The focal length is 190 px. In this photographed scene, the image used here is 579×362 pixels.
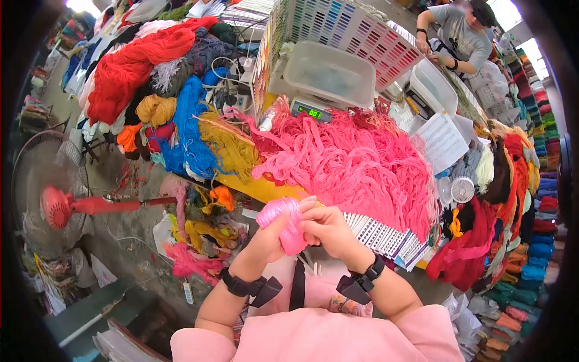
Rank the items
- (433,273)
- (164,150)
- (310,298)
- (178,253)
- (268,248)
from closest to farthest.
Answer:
1. (268,248)
2. (310,298)
3. (164,150)
4. (433,273)
5. (178,253)

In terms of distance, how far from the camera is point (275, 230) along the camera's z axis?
0.261 m

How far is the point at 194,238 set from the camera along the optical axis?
1020 mm

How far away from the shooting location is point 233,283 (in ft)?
0.878

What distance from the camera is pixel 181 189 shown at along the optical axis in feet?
3.352

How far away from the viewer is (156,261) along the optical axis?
1031mm

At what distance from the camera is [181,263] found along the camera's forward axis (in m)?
1.026

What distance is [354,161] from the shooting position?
531mm

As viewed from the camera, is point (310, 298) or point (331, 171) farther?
point (331, 171)

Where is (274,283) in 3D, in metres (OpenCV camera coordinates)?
(-0.027, 0.177, 0.287)

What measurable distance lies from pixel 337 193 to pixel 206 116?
46.9 cm

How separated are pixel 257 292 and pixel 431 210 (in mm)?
754

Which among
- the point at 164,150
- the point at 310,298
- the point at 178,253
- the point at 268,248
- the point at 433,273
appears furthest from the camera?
the point at 178,253

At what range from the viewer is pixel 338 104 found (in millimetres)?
557

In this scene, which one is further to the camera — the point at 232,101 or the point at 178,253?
the point at 178,253

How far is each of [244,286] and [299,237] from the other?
128 millimetres

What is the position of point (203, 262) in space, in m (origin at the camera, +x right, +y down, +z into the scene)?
(-0.578, 0.546, 1.066)

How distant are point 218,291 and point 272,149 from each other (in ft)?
1.443

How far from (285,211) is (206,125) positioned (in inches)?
15.85

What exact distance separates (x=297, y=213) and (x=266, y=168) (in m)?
0.326

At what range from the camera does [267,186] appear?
0.598 metres

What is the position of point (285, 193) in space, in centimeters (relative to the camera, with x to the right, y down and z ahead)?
(-1.4, 3.9, 59.9)

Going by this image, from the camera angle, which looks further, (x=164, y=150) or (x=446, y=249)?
(x=446, y=249)
